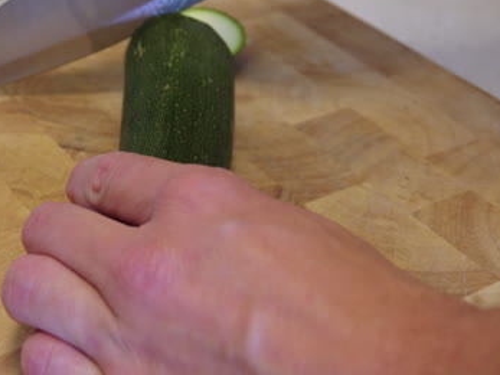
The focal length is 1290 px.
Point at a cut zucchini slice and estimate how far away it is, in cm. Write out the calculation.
Location: (221, 26)
Edge pixels: (190, 7), (244, 42)
Size in the image = √((244 − 190)² + (42 − 7)²) = 64 px
Real size ≈ 3.2 cm
Distance from the camera = focal length × real size / size in the image = 1290 × 3.2 / 64 = 64.5 cm
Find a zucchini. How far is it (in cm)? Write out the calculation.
Location: (179, 93)
Edge pixels: (169, 15), (188, 162)
Size in the image = √((188 − 169)² + (162 − 15)²) = 148 px
Real size ≈ 6.5 cm
Distance from the camera = focal length × real size / size in the image = 1290 × 6.5 / 148 = 56.7 cm
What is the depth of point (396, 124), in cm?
59.4
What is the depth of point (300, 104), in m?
0.610
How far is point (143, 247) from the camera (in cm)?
42.3
